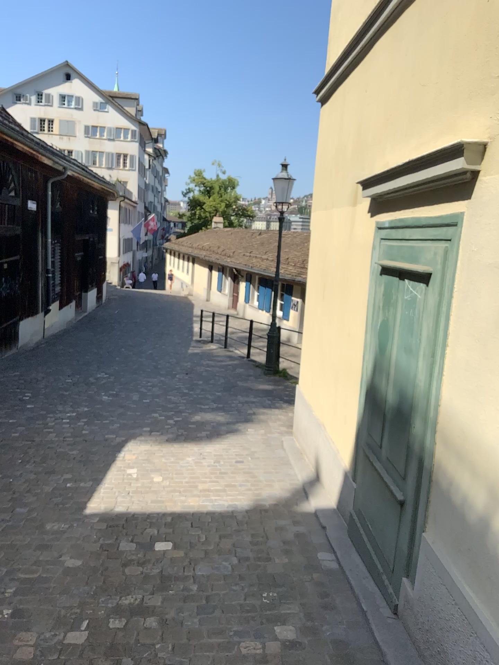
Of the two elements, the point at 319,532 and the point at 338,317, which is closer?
the point at 319,532

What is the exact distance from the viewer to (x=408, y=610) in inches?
97.3

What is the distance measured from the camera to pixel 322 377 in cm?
468

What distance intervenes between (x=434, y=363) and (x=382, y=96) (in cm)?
194

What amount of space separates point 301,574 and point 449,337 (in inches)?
64.5

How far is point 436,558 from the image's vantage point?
7.27ft

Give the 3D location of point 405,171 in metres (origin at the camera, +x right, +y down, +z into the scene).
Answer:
(0.76, -0.79, 2.76)

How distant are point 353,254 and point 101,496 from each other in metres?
2.56

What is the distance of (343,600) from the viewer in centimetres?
279

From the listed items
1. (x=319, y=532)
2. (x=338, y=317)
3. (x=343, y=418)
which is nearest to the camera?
(x=319, y=532)

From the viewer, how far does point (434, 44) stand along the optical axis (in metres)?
2.58

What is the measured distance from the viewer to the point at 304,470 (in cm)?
481

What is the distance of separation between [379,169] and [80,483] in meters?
3.18

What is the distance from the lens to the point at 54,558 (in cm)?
316

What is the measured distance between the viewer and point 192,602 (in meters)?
2.71

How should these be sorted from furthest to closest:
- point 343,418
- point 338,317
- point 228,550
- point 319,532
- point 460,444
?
point 338,317
point 343,418
point 319,532
point 228,550
point 460,444

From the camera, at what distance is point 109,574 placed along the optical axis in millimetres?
2980

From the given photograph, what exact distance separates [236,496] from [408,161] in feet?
8.97

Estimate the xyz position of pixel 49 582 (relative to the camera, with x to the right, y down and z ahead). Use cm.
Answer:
(-104, 130, 289)

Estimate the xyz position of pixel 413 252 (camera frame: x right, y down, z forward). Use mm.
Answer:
(777, -375, 2668)

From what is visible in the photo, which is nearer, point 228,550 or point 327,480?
point 228,550

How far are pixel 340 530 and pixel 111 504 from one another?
1.63 m
